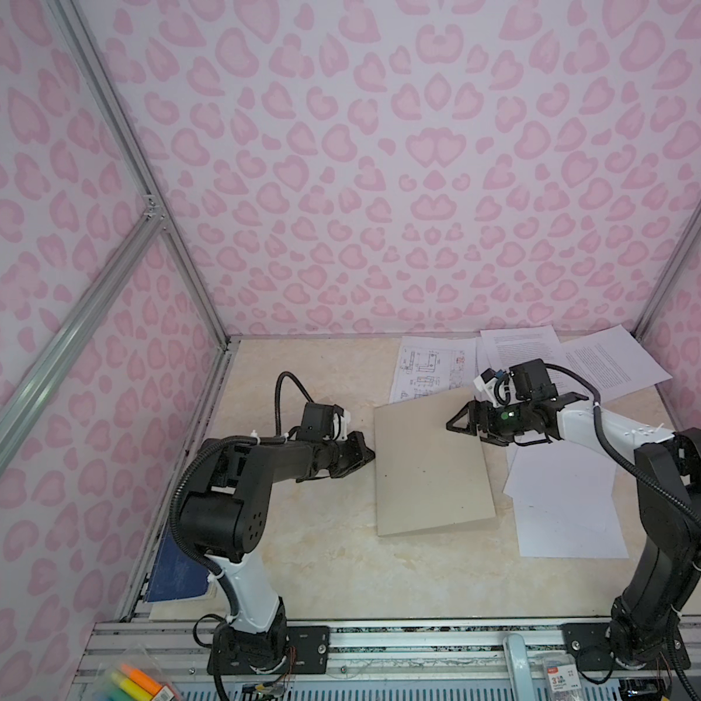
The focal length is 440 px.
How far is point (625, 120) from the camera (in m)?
0.849
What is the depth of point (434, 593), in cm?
81.2
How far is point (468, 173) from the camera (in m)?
0.932
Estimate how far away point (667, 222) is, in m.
1.008
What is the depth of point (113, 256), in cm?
82.6
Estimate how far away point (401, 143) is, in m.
0.886
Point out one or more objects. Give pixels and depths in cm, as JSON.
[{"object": "aluminium base rail", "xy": [390, 658], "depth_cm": 74.0}]
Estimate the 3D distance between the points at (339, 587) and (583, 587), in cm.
45.8
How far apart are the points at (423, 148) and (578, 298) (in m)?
0.570
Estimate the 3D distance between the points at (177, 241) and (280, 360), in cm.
37.5
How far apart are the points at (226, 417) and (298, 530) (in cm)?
35.9
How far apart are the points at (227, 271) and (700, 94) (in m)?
1.072
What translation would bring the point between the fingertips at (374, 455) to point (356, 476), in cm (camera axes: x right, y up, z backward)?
-3.7, -3.5, 4.8
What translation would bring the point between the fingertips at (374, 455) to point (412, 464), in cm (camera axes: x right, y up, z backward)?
8.4, -1.6, 2.0
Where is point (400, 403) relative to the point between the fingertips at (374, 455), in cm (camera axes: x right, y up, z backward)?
5.6, 11.0, -10.2
